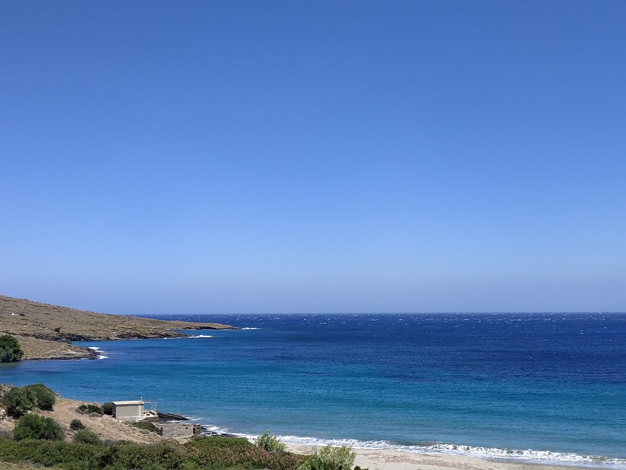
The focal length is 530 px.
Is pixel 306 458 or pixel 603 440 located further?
pixel 603 440

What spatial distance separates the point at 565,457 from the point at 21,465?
90.9 ft

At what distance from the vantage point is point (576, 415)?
3851cm

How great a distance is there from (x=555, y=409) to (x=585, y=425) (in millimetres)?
5188

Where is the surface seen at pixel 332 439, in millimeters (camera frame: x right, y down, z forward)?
(1355, 14083, 34609)

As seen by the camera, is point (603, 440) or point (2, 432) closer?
point (2, 432)

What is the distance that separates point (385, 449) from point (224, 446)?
11.0m

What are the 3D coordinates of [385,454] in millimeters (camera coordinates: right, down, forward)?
(4387, 13272, 30148)

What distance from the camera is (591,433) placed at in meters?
33.5

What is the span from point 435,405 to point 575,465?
1691 centimetres

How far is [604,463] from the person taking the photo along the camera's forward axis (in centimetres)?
2778

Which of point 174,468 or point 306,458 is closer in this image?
point 174,468

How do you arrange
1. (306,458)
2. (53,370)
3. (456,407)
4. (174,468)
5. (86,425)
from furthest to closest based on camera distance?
(53,370) → (456,407) → (86,425) → (306,458) → (174,468)

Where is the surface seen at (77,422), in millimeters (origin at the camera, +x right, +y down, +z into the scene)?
(-13252, 10692, 29331)

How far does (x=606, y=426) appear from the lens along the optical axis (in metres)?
35.1

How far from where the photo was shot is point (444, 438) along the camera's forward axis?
111 feet

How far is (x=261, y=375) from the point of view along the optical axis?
65452 millimetres

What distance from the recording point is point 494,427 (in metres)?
36.2

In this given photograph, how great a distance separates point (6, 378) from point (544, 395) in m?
56.7

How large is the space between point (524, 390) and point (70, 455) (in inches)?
1672

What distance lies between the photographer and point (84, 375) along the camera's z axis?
216 ft

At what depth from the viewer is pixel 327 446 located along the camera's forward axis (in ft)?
82.1

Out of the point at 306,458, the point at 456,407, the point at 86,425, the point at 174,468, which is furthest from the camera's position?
the point at 456,407
